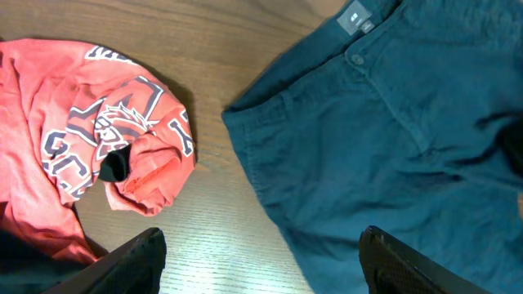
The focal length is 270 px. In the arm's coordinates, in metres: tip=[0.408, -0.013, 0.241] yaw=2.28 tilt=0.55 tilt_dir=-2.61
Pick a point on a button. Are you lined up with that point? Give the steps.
Button: pixel (356, 58)
Where the gripper would land: (242, 188)
Gap right in the image ≈ 0.152 m
Gap up in the image ≈ 0.178 m
Image right, in the arm's axes = (cos(yaw), sin(yaw)) = (cos(2.28), sin(2.28)) = (-0.651, 0.759)
Image up, in the arm's axes = (-sin(yaw), cos(yaw)) = (-0.759, -0.651)
Move = gap right × image right + gap up × image up = 0.152 × (-0.651, 0.759) + 0.178 × (-0.759, -0.651) = (-0.234, -0.001) m
New position = tip + move = (0.408, -0.013) + (-0.234, -0.001) = (0.174, -0.014) m
Length of the move = √((-0.234)² + (-0.001)²) = 0.234 m
Lined up (within 0.02 m)? 0.234 ≥ 0.02, so no
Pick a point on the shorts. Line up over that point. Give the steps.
Shorts: pixel (365, 122)
Where the gripper would land: (242, 188)
Gap right in the image ≈ 0.166 m
Gap up in the image ≈ 0.089 m
Image right, in the arm's axes = (cos(yaw), sin(yaw)) = (cos(2.28), sin(2.28)) = (-0.651, 0.759)
Image up, in the arm's axes = (-sin(yaw), cos(yaw)) = (-0.759, -0.651)
Move = gap right × image right + gap up × image up = 0.166 × (-0.651, 0.759) + 0.089 × (-0.759, -0.651) = (-0.176, 0.068) m
New position = tip + move = (0.408, -0.013) + (-0.176, 0.068) = (0.232, 0.055) m
Length of the move = √((-0.176)² + 0.068²) = 0.189 m
Already lined up (within 0.02 m)? 0.189 ≥ 0.02, so no
